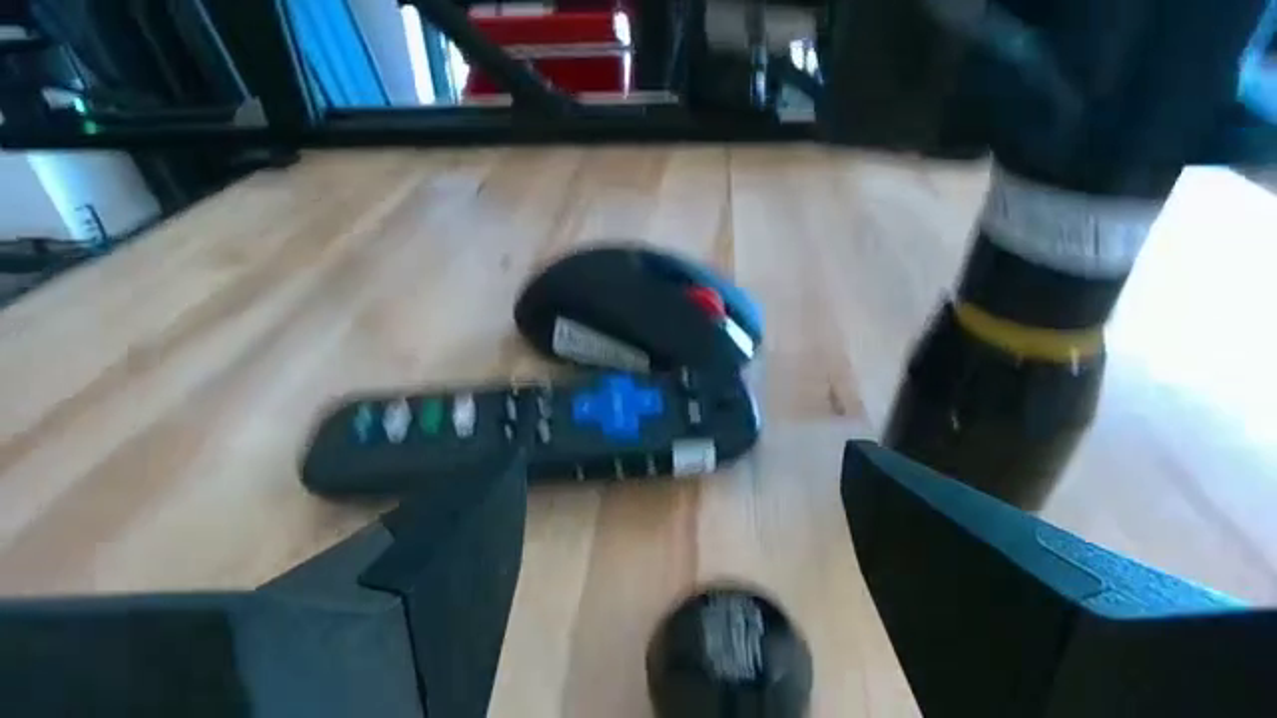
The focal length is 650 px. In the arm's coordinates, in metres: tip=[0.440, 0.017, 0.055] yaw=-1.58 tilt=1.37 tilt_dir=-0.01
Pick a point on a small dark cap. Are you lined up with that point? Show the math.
Small dark cap: at (731, 643)
Going straight down, the gripper lands at: (694, 636)
Error right in the picture ≈ 0.007 m
Error up in the picture ≈ -0.002 m
Picture right, in the arm's axes = (cos(yaw), sin(yaw)) = (cos(-1.58), sin(-1.58)) = (-0.009, -1.000)
Picture up, in the arm's axes = (-sin(yaw), cos(yaw)) = (1.000, -0.009)
Move = error right × picture right + error up × picture up = 0.007 × (-0.009, -1.000) + (-0.002) × (1.000, -0.009) = (-0.002, -0.007) m
Target = tip + move = (0.440, 0.017) + (-0.002, -0.007) = (0.438, 0.010) m
Distance to move = √((-0.002)² + (-0.007)²) = 0.007 m
Lined up (within 0.02 m)? 0.007 < 0.02, so yes
